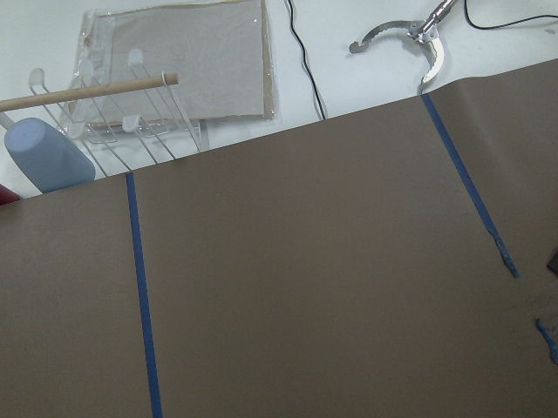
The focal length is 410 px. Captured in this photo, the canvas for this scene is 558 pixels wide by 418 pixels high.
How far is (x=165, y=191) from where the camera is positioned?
0.515 metres

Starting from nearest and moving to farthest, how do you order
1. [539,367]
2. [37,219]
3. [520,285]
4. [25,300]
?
[539,367]
[520,285]
[25,300]
[37,219]

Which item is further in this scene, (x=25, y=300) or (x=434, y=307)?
(x=25, y=300)

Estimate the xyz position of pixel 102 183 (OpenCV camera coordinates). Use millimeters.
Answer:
(-229, -36, 526)

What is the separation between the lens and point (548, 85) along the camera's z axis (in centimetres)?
52.9

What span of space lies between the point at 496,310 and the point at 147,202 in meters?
0.420

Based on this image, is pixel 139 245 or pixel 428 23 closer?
pixel 139 245

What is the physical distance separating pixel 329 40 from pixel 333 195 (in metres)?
0.362

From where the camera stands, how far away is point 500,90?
20.92 inches

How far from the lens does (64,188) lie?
20.97 inches

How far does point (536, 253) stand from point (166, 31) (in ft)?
2.263

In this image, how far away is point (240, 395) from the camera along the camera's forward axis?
1.373 ft

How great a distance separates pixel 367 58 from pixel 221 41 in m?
0.261

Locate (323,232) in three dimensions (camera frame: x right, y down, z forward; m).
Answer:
(0.052, 0.024, 0.478)

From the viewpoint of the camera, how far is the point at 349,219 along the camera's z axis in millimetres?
481

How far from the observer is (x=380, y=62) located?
691mm

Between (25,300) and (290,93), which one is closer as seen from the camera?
(25,300)

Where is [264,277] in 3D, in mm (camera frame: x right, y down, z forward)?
(-17, 75, 463)

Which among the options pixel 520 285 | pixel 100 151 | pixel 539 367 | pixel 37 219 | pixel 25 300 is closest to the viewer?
pixel 539 367

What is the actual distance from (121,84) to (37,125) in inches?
4.50

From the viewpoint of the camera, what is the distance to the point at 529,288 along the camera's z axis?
0.435m

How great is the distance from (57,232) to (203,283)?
201 mm

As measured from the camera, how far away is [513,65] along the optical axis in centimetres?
67.0
